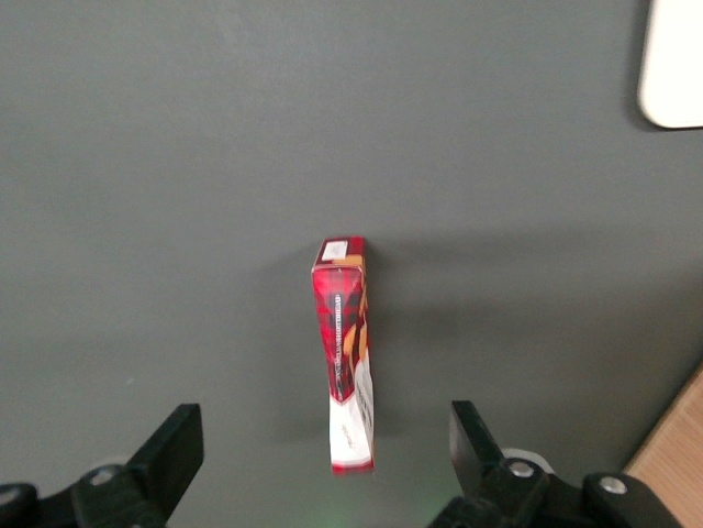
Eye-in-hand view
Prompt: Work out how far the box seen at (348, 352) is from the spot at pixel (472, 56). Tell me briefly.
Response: 11.2 in

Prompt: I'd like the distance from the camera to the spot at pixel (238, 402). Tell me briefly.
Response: I'd say 19.5 in.

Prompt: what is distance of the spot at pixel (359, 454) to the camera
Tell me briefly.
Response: The spot at pixel (359, 454) sits about 15.0 in away.

